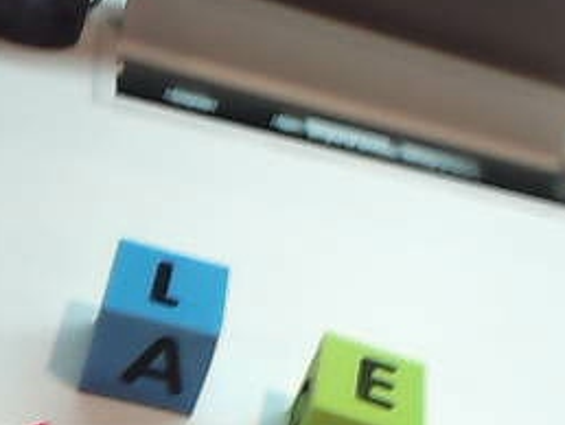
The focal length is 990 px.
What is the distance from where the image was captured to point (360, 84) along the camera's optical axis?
77.6cm

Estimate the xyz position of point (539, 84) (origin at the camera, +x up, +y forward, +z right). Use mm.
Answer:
(104, 797, 208)

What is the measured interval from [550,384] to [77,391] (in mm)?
268

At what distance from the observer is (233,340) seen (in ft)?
1.639

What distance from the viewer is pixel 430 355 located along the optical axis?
54.0 centimetres

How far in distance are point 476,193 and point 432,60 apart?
0.117 m

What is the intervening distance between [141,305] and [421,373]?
12.7 cm

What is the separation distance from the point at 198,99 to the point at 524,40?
0.278 meters

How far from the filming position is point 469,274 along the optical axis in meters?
0.625

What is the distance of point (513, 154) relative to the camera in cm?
80.1

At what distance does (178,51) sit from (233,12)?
0.163 feet

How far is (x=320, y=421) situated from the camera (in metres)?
0.406

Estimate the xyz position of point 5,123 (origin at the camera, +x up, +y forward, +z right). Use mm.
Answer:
(50, 599, -157)

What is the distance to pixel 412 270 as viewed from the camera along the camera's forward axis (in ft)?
1.998

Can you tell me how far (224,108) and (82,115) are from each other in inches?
4.18

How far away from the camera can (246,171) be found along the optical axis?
64.2 centimetres

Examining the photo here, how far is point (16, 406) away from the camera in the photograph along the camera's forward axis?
16.62 inches

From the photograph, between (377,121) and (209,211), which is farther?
(377,121)

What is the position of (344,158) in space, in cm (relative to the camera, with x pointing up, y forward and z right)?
(3.8, 70.3, 4.4)

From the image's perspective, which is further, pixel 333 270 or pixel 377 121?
pixel 377 121
